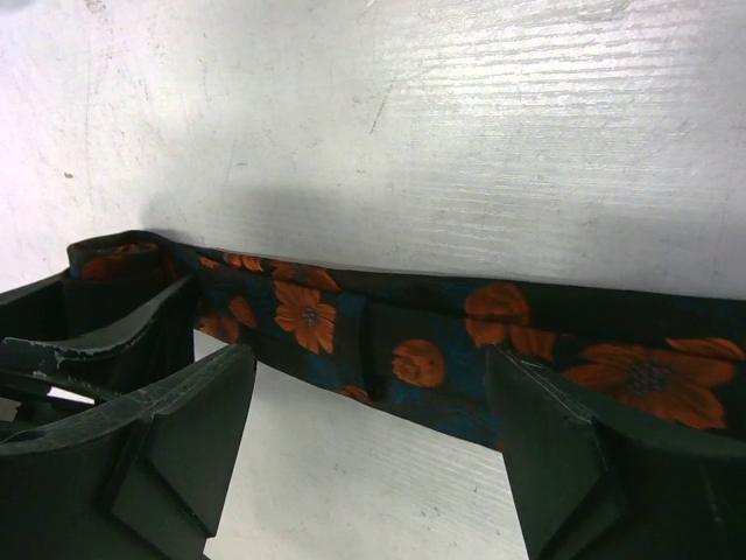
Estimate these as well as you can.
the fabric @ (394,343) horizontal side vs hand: right
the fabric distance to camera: 182mm
